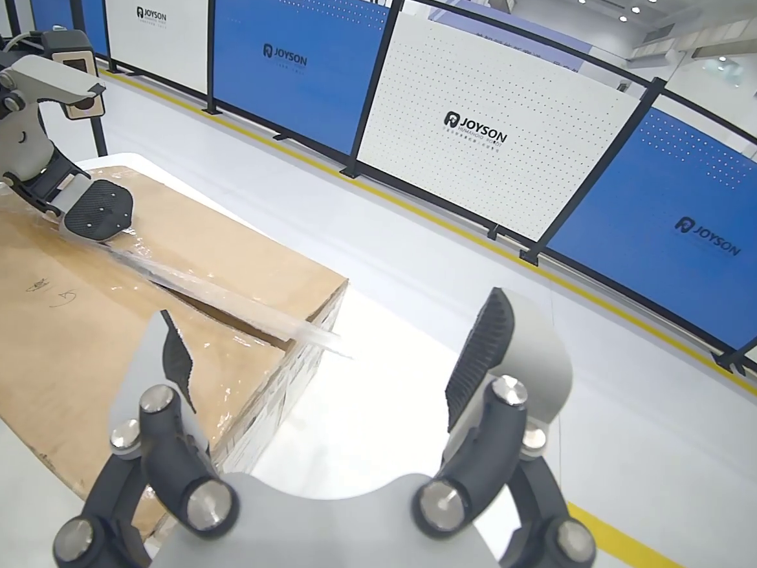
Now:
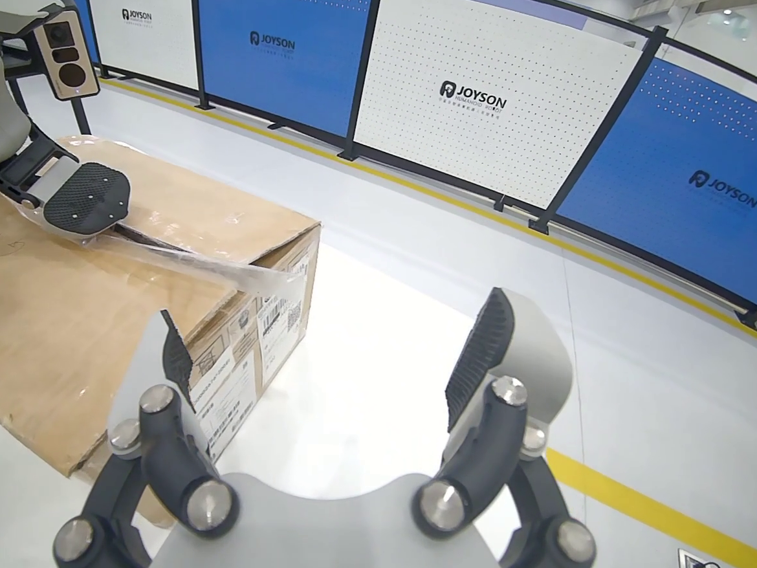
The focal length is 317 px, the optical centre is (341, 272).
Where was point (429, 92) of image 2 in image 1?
[434, 120]
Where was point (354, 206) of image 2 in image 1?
[353, 224]
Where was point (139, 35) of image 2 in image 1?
[152, 34]
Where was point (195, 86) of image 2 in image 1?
[204, 90]
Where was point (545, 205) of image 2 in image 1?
[536, 237]
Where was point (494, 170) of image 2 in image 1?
[490, 199]
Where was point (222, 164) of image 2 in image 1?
[226, 172]
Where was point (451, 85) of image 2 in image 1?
[456, 115]
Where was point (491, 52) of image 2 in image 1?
[496, 88]
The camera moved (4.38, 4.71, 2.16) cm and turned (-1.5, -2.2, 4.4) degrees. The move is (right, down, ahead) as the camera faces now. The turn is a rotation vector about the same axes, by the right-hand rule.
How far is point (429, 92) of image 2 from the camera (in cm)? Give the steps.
Match in image 1: (434, 120)
Lens distortion: small
Without the rotation = (434, 120) rotated by (1.5, 2.2, -4.4) degrees = (436, 100)
Disparity in y = 100 - 92 = 8 px, too small to triangulate
Depth: about 198.3 cm
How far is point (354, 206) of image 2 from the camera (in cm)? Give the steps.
Match in image 1: (353, 224)
Lens distortion: small
Without the rotation = (353, 224) rotated by (1.5, 2.2, -4.4) degrees = (361, 214)
Disparity in y = 214 - 206 = 8 px, too small to triangulate
Depth: about 184.8 cm
